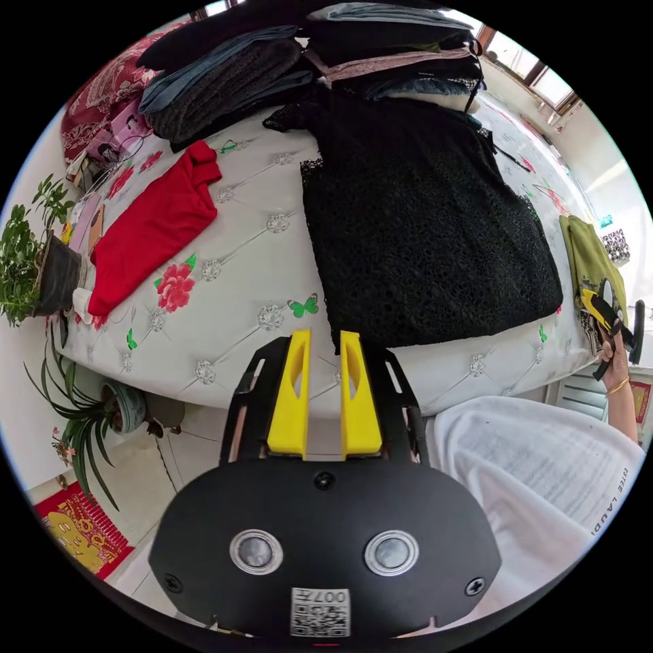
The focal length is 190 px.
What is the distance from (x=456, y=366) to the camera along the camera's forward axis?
0.245 meters

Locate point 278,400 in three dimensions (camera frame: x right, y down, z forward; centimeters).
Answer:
(-2.2, 2.9, 7.6)

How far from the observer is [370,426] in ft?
0.219

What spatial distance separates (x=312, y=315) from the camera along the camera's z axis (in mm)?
248

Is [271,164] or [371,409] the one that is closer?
[371,409]

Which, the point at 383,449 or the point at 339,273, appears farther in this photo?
the point at 339,273

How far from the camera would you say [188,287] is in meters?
0.248

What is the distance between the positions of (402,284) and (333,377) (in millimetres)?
144

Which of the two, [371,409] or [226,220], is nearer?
[371,409]

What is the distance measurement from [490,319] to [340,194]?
10.89 inches

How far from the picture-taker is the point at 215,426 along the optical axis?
104.8cm

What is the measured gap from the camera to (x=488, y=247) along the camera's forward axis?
8.53 inches

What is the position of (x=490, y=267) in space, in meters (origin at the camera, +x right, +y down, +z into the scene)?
(0.242, -0.095, 0.217)

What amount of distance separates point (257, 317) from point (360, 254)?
0.156 metres

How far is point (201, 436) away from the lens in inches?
40.61

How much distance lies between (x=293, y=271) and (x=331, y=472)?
0.245m

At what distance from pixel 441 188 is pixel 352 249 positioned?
0.192 m

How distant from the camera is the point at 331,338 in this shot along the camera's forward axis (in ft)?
0.805

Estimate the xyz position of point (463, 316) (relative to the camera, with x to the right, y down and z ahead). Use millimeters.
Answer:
(176, -19, 216)

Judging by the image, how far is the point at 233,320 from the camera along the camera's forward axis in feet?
0.800

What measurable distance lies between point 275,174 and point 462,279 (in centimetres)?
34.6
